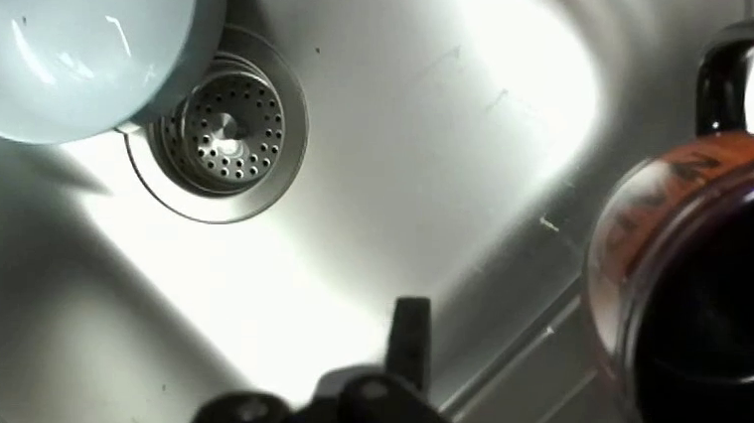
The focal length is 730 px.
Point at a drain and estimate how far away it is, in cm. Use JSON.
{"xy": [216, 158], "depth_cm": 42.8}
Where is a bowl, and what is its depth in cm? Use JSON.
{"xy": [57, 2], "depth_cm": 43.2}
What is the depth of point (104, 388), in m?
0.38
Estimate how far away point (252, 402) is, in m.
0.11
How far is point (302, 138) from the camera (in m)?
0.42
